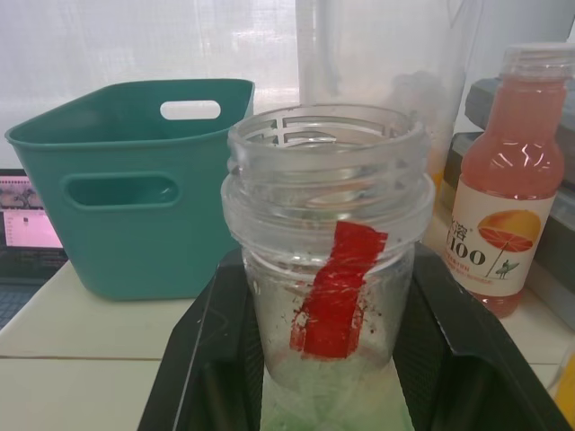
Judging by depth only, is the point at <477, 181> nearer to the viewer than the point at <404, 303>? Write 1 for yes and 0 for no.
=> 0
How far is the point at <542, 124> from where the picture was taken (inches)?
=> roughly 8.6 inches
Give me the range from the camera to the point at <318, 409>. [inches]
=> roughly 2.9 inches
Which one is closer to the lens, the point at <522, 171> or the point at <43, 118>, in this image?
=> the point at <522, 171>
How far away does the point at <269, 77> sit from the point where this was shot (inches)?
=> roughly 24.7 inches
